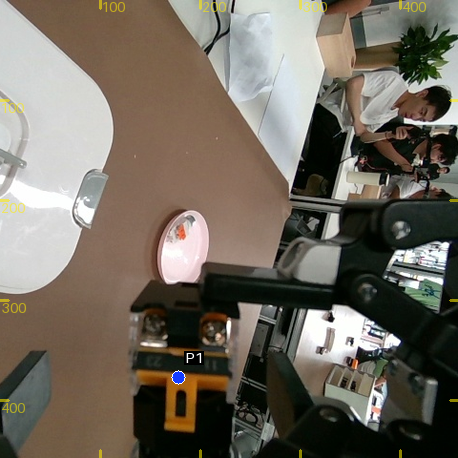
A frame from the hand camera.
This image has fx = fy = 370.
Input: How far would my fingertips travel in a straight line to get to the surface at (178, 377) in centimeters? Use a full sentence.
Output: The surface at (178, 377) is located 1.9 centimetres from the end effector's fingertips.
